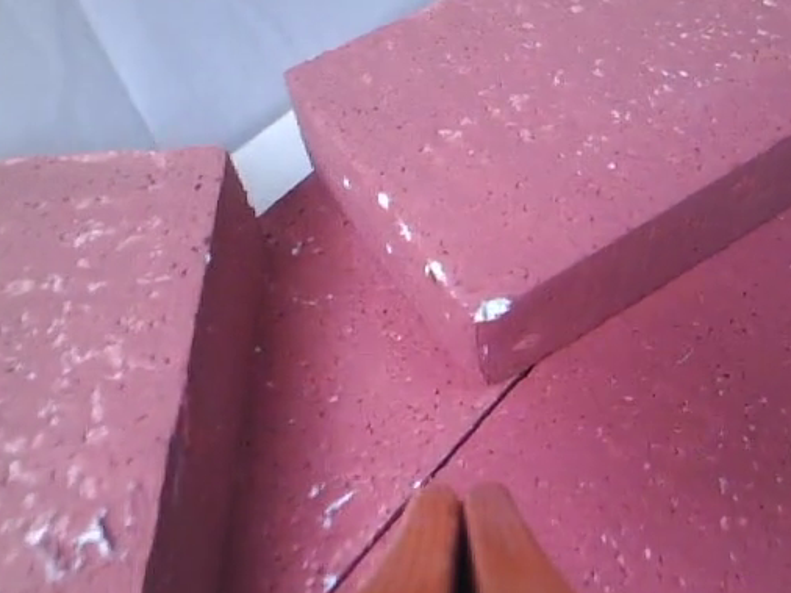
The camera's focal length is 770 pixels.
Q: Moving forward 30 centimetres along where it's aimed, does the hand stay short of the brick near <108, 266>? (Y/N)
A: N.
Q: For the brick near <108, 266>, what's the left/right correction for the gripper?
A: 99 millimetres left.
